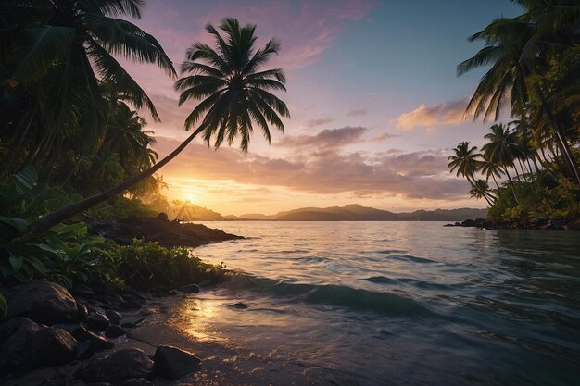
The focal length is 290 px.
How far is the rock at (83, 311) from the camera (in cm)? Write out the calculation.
Endpoints: (82, 303), (84, 321)
Actual span ≈ 27.8 cm
Span in the image = √((84 − 82)² + (321 − 303)²) = 18 px
Depth = focal length × actual span ÷ span in the image = 290 × 27.8 ÷ 18 = 447.9 cm
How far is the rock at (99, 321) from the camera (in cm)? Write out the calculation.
Endpoints: (85, 321), (110, 321)
Actual span ≈ 36.7 cm
Span in the image = 110 − 85 = 25 px
Depth = focal length × actual span ÷ span in the image = 290 × 36.7 ÷ 25 = 425.7 cm
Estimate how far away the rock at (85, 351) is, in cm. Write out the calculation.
Endpoints: (85, 340), (85, 359)
Actual span ≈ 22.5 cm
Span in the image = 359 − 340 = 19 px
Depth = focal length × actual span ÷ span in the image = 290 × 22.5 ÷ 19 = 343.4 cm
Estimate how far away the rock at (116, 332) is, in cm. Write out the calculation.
Endpoints: (104, 332), (126, 332)
Actual span ≈ 32.5 cm
Span in the image = 126 − 104 = 22 px
Depth = focal length × actual span ÷ span in the image = 290 × 32.5 ÷ 22 = 428.4 cm
